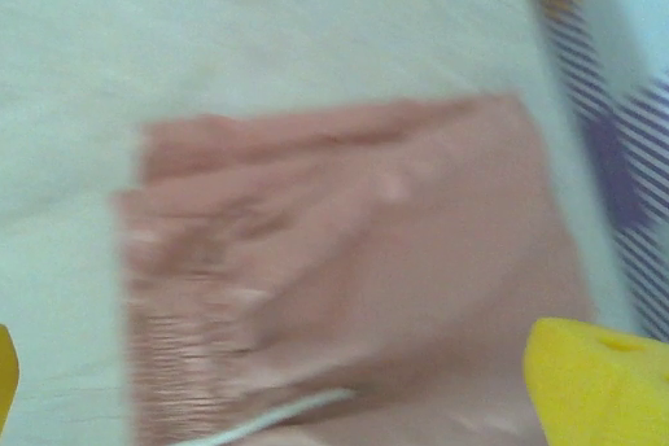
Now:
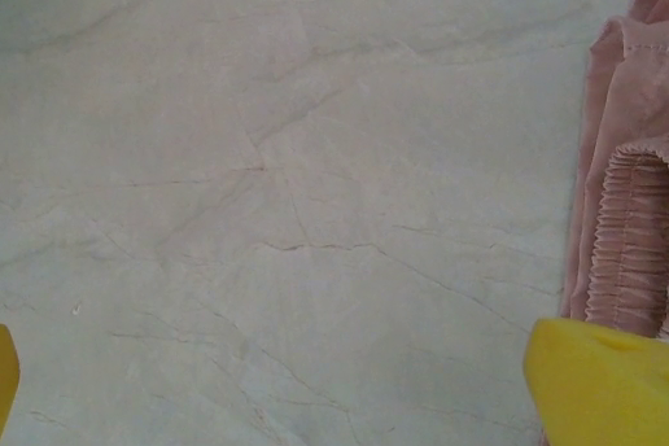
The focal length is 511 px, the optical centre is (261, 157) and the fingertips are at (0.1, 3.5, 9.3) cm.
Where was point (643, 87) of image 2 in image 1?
[143, 247]
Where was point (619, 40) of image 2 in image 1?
[131, 204]
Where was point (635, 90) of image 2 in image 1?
[139, 250]
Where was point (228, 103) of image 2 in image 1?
out of view
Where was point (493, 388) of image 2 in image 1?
out of view
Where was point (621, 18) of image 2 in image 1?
[126, 188]
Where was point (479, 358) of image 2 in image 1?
out of view
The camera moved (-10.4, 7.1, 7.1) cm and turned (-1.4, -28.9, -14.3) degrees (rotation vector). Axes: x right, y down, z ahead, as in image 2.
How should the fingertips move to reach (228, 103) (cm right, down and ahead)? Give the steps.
In image 1: out of view, so can't triangulate
Depth ≈ 34.3 cm
Right of the camera = (x − centre x) × depth / focal length = (228 − 261) × 34.3 / 511 = -2.2 cm
Down from the camera = (y − centre y) × depth / focal length = (103 − 157) × 34.3 / 511 = -3.6 cm
Offset = (right, down, depth) − fingertips = (-2.2, -3.6, 34.3) − (0.1, 3.5, 9.3) = (-2.3, -7.1, 25.0) cm
Would closing now pinch that exact spot? no
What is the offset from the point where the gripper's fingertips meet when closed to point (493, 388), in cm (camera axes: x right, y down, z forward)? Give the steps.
In image 1: out of view, so can't triangulate
Depth ≈ 23.7 cm
Right of the camera ≈ 10.9 cm
Down from the camera ≈ 10.8 cm
Offset = (right, down, depth) − fingertips = (10.9, 10.8, 23.7) − (0.1, 3.5, 9.3) = (10.8, 7.3, 14.4) cm
Would closing now pinch that exact spot? no
